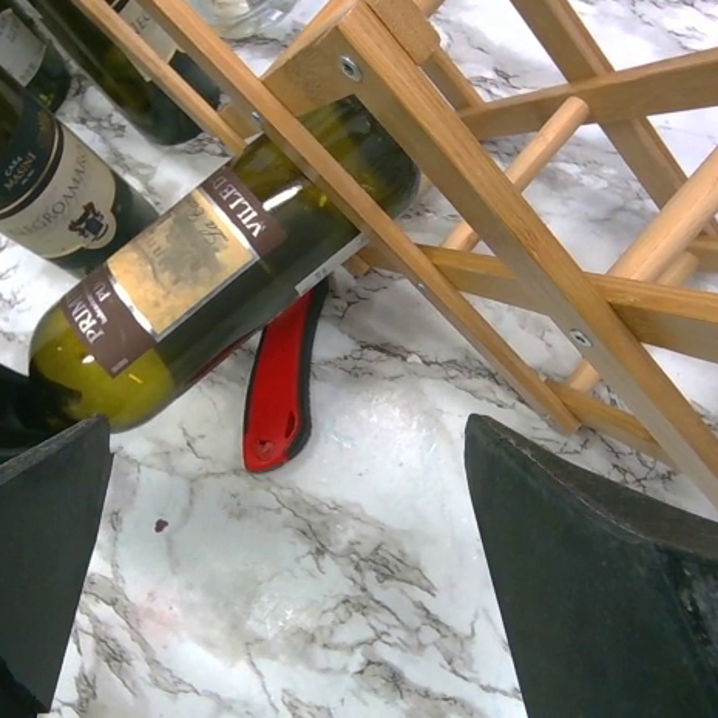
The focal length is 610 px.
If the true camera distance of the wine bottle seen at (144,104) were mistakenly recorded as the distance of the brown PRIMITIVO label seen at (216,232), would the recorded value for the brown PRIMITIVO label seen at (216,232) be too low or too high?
too high
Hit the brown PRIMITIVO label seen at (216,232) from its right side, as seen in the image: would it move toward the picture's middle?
no
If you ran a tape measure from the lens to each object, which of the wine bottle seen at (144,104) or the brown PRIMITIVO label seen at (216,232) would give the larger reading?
the wine bottle
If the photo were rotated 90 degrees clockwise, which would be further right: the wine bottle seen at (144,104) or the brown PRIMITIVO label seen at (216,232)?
the wine bottle
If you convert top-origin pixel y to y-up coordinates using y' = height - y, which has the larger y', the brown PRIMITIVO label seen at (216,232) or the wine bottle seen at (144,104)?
the wine bottle
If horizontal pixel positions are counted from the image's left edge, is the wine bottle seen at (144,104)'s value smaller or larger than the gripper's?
smaller
